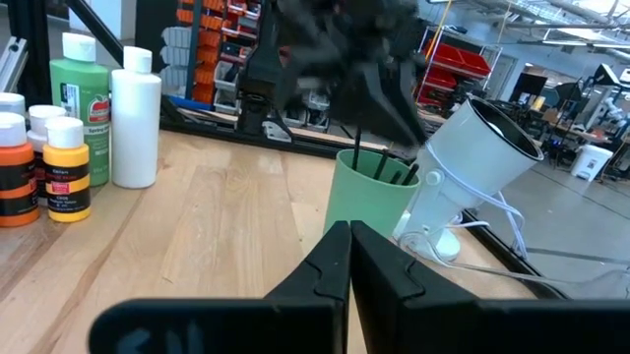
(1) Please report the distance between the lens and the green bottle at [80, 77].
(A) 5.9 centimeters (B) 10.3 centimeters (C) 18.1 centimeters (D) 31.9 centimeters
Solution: D
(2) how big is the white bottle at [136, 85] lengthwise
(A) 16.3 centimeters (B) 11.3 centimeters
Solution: A
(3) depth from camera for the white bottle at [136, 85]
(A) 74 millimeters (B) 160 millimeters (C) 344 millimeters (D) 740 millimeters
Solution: C
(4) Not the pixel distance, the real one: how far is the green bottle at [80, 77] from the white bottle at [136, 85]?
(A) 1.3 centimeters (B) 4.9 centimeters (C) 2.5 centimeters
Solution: B
